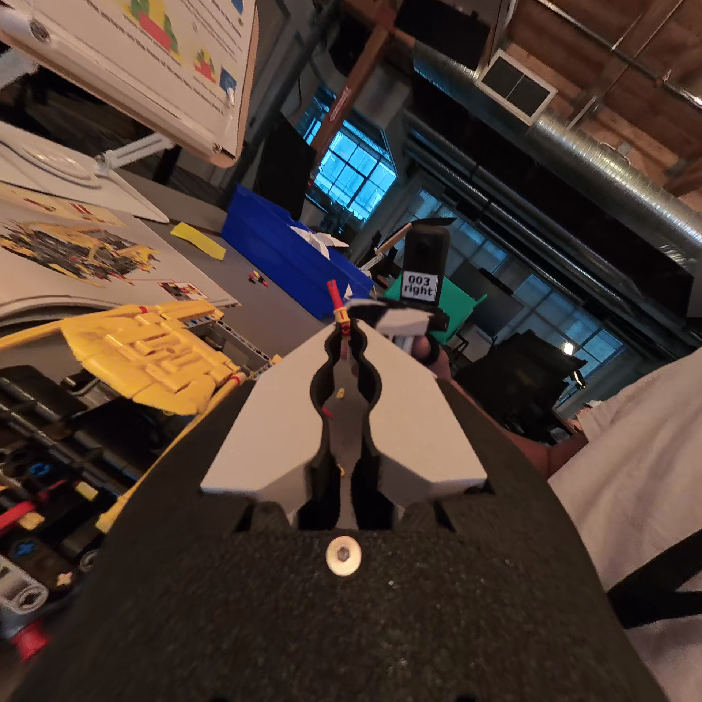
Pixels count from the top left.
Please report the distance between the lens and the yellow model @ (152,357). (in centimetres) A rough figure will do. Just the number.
14
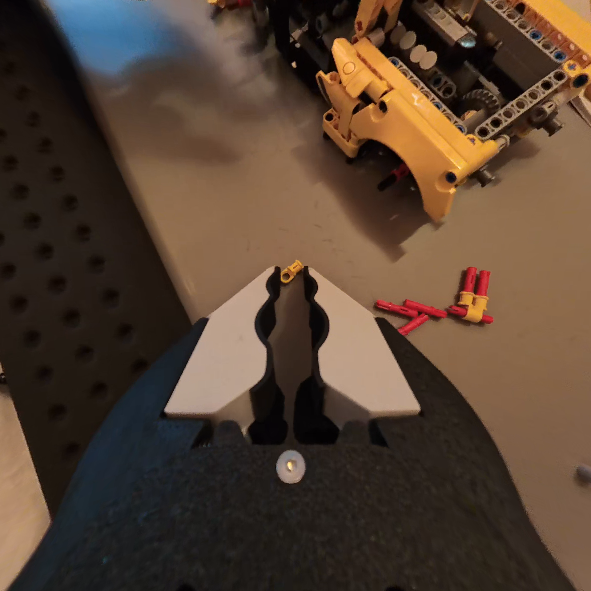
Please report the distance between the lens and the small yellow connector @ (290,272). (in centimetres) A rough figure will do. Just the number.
15
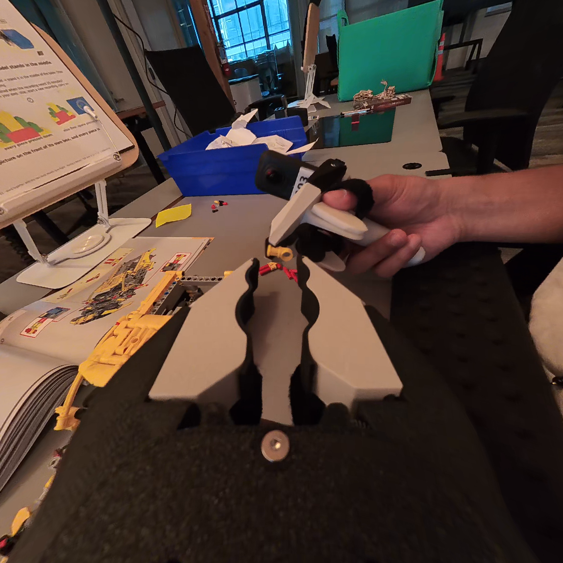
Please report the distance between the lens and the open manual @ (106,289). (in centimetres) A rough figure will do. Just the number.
36
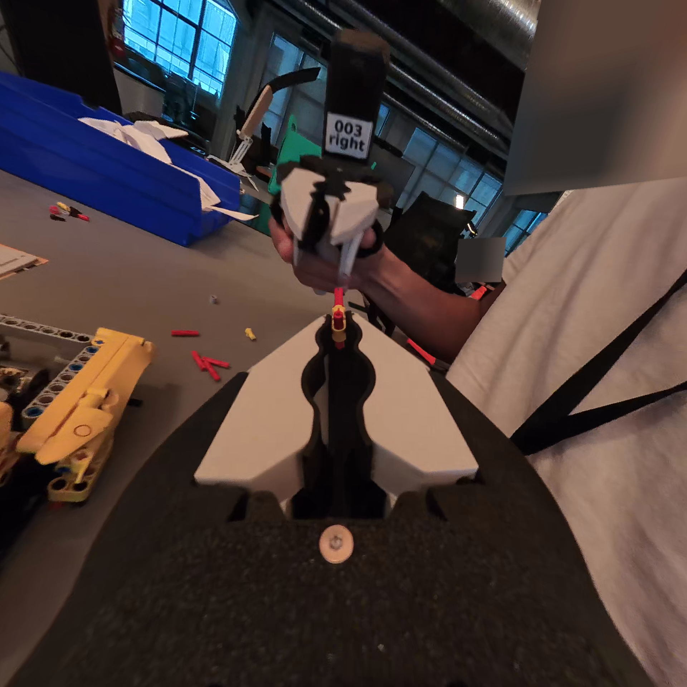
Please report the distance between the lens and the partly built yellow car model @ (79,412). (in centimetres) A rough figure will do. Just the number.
13
